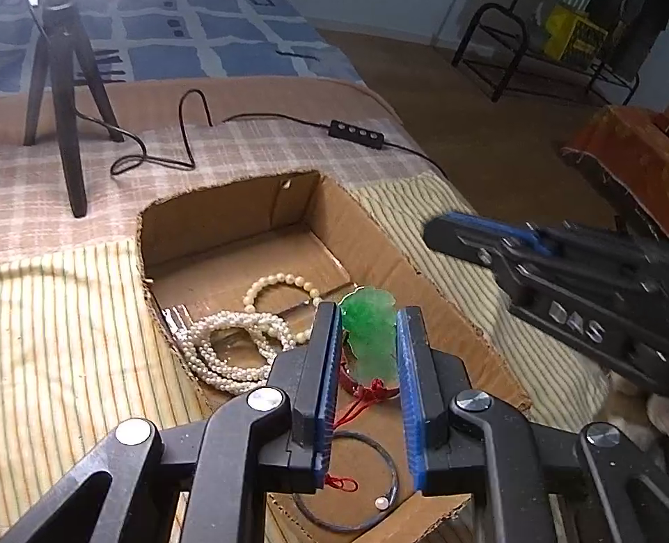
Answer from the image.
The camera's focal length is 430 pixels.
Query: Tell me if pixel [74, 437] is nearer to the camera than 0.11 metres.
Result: No.
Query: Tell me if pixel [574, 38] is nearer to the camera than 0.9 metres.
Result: No.
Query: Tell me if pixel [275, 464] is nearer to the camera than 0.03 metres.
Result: No.
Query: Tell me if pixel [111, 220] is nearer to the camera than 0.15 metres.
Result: No.
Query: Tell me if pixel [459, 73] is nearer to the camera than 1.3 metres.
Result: No.
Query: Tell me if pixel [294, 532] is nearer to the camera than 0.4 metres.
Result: Yes.
